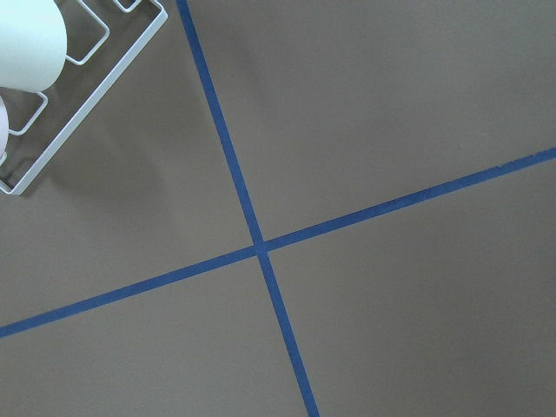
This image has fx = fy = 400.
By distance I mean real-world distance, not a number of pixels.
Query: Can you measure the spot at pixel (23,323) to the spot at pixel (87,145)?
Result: 0.180 m
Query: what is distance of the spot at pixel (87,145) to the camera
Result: 0.384 m
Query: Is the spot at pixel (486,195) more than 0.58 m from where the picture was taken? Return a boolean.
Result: false
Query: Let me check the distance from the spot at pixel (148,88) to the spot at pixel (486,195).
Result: 0.331 m
